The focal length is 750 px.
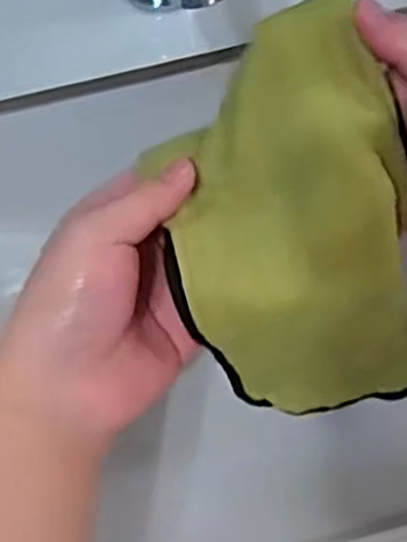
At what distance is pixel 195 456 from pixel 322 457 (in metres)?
0.080

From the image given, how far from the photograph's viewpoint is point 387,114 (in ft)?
1.117

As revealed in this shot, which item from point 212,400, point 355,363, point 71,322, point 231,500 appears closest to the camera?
point 71,322

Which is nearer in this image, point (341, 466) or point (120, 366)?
point (120, 366)

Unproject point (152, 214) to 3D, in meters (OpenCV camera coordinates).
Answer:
(-0.022, -0.025, 0.329)

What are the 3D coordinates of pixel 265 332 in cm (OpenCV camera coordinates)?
(2.9, 2.8, 34.5)

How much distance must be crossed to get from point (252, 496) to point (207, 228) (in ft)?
0.633

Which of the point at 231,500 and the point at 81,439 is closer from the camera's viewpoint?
the point at 81,439

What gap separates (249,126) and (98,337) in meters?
0.116

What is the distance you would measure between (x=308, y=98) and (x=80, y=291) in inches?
5.06

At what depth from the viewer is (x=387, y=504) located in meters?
0.421

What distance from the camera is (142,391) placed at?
13.33 inches

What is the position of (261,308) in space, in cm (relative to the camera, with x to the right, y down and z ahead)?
(2.5, 1.7, 32.6)

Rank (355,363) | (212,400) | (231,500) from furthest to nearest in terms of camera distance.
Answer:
1. (212,400)
2. (231,500)
3. (355,363)

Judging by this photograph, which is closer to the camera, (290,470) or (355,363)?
(355,363)

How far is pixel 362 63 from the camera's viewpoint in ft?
1.118

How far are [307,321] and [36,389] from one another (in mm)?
127

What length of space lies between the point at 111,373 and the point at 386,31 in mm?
190

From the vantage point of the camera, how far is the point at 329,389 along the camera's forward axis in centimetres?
41.4

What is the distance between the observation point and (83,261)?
0.316 meters

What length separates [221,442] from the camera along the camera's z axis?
0.478 m

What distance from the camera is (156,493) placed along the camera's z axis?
0.452m

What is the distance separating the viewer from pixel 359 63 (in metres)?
0.340
